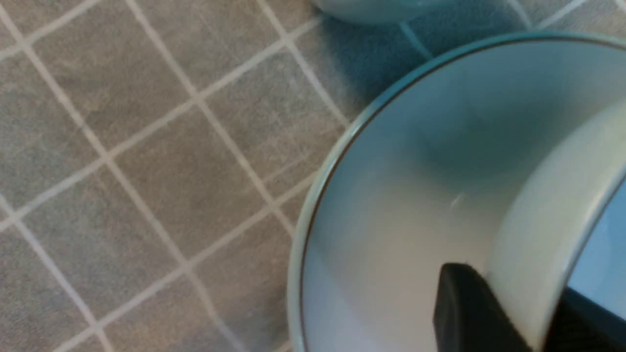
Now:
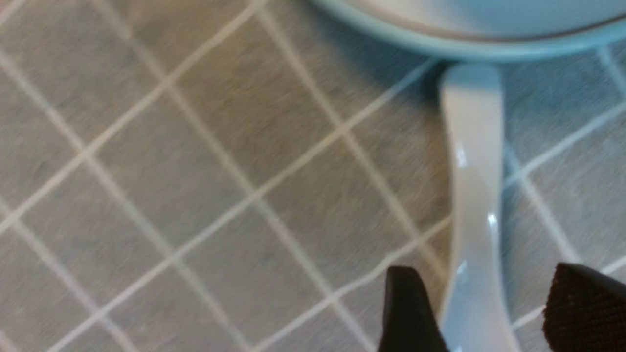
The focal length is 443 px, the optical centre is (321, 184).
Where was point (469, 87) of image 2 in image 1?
out of view
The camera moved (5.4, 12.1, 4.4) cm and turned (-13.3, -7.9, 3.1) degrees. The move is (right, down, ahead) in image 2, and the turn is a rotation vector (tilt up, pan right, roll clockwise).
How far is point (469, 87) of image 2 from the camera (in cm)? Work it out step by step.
Same point in image 1: out of view, so can't triangulate
Depth ≈ 13.5 cm
